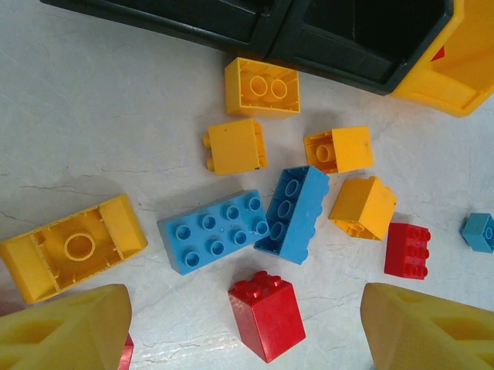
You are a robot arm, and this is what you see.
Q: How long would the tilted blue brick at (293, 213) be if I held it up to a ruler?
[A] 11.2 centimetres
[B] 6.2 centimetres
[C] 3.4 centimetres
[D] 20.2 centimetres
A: B
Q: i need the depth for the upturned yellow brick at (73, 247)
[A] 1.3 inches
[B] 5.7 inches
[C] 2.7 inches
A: B
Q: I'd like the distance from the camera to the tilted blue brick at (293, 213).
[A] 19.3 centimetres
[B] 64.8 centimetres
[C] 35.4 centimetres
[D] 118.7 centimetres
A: A
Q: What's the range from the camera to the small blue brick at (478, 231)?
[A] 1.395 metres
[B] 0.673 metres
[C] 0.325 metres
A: C
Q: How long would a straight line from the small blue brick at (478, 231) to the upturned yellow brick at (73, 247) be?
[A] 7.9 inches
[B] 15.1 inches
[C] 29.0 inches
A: B
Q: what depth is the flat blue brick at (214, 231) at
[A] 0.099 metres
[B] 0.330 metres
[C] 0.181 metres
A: C
